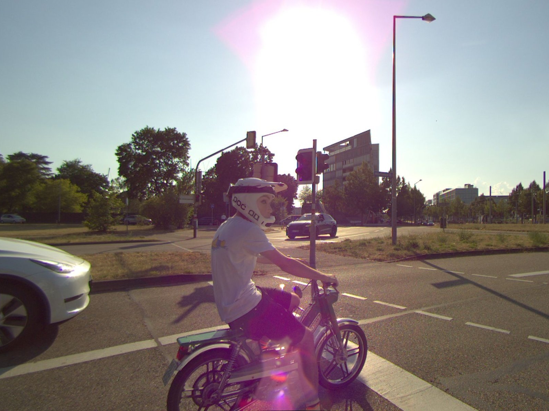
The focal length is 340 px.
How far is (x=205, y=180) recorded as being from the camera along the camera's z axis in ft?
232

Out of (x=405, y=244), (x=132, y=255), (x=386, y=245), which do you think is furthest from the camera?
(x=386, y=245)

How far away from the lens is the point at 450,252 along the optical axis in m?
11.4

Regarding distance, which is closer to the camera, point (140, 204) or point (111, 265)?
point (111, 265)

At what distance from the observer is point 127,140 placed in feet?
232

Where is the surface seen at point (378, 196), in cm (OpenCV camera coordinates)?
(2144, -174, 6859)

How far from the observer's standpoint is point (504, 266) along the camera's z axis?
8695 mm

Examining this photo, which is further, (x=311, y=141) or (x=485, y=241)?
(x=485, y=241)

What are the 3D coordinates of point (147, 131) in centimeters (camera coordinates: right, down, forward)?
(-2608, -1471, 7163)

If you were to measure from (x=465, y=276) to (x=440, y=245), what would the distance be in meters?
4.80

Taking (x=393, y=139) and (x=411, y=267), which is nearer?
(x=411, y=267)

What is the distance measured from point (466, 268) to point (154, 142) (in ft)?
225

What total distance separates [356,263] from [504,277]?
11.2 feet

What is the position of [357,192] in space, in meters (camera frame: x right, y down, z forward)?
(16.80, -2.48, 67.85)

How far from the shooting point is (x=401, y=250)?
1088 centimetres

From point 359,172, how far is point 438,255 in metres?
64.3

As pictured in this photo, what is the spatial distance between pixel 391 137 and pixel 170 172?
218 feet

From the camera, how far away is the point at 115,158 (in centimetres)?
7039

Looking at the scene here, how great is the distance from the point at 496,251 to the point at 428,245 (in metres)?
2.65

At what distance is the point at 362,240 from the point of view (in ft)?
45.0

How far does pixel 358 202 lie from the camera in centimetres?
6845

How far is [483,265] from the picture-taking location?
346 inches

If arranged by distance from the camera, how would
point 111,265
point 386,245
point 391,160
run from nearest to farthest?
point 111,265, point 386,245, point 391,160
